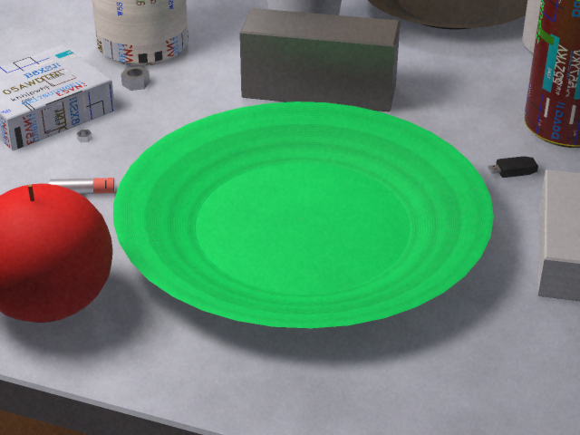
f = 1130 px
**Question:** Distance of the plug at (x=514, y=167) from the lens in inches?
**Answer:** 31.0

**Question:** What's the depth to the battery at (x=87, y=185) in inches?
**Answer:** 30.2

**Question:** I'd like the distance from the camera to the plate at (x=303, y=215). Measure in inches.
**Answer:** 29.4

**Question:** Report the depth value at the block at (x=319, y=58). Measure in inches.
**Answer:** 33.1

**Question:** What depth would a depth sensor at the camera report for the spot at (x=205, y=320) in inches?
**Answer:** 26.4

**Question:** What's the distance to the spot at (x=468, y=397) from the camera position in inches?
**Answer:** 24.5

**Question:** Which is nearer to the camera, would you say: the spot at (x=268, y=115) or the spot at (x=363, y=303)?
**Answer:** spot at (x=363, y=303)

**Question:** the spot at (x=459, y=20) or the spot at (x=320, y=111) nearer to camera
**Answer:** spot at (x=320, y=111)

